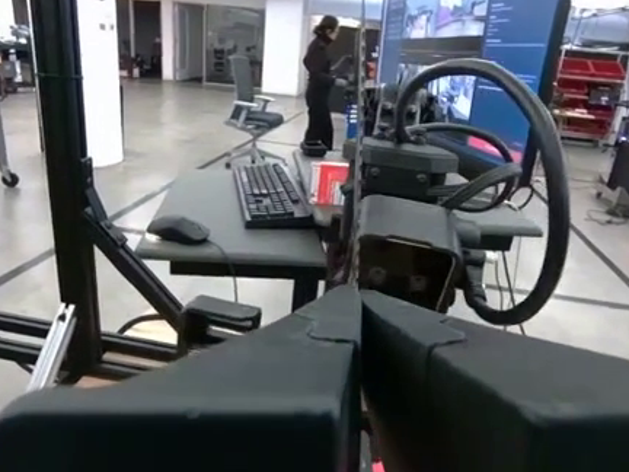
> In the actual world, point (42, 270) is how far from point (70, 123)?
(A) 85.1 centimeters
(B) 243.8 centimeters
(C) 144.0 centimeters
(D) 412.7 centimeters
B
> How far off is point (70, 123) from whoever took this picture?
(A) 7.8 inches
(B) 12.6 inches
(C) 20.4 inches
C
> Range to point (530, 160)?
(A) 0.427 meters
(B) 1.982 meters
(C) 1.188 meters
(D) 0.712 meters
D
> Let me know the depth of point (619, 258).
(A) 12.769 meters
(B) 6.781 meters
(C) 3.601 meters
C
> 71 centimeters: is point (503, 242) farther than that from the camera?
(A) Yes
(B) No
A
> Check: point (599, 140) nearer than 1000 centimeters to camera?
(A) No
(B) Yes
B
